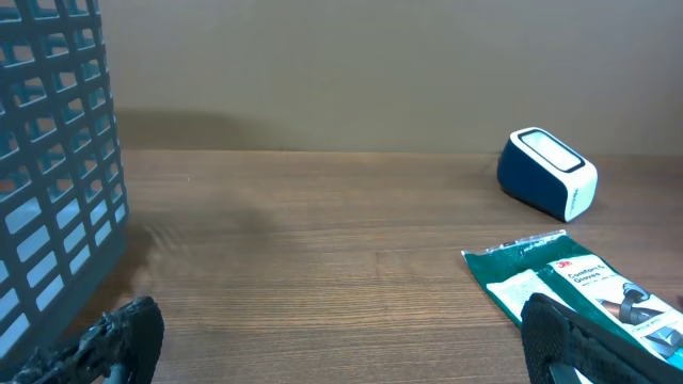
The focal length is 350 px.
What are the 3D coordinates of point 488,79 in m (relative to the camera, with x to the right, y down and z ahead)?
(0.248, -0.194, 0.585)

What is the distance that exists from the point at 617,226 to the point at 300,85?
500 millimetres

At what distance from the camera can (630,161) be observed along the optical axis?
0.651 metres

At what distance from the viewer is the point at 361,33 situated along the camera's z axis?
536 mm

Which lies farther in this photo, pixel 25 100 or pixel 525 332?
pixel 25 100

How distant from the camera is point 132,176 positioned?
1.696 ft

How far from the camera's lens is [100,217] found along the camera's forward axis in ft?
1.029

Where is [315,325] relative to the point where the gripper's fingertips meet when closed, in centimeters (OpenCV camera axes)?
(-2.2, 8.1, 20.5)

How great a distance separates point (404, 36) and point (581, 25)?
28.7 cm

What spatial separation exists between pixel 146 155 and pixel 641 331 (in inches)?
26.68

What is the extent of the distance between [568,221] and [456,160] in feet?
0.697

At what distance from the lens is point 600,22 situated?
551 mm

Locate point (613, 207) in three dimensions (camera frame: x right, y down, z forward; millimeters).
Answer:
(395, 21, 500)

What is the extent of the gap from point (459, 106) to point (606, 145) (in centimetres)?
32.0

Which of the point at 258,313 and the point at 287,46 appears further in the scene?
the point at 287,46

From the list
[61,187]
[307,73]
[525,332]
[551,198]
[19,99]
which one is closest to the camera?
[525,332]

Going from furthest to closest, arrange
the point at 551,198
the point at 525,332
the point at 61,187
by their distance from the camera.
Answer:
the point at 551,198 → the point at 61,187 → the point at 525,332

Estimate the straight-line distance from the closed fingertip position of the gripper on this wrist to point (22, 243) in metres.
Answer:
0.240

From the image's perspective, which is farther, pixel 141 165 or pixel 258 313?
pixel 141 165

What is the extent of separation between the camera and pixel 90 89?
11.14 inches

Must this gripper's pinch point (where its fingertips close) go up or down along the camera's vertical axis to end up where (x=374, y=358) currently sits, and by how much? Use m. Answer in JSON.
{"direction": "down", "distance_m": 0.098}

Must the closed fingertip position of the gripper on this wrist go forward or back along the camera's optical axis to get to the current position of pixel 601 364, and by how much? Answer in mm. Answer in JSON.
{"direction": "back", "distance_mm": 30}

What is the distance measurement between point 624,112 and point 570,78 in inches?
5.59

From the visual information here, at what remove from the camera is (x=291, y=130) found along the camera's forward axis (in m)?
0.606

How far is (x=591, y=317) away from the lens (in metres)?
0.299

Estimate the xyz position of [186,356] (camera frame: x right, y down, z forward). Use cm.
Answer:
(-12.2, 12.8, 26.9)

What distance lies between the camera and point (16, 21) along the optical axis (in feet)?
0.669
